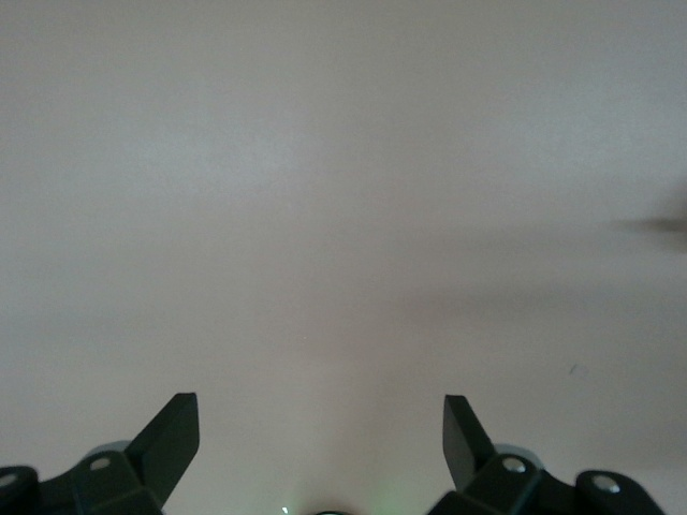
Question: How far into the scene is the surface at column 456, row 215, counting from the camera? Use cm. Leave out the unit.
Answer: 60.0

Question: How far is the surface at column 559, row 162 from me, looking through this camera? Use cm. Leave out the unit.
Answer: 58.3

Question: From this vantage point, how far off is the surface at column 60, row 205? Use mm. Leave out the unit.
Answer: 616

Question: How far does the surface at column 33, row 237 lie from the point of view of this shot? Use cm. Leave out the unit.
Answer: 62.6

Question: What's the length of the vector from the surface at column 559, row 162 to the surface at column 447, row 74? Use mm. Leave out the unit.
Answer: 201

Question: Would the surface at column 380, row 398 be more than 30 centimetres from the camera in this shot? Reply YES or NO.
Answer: YES

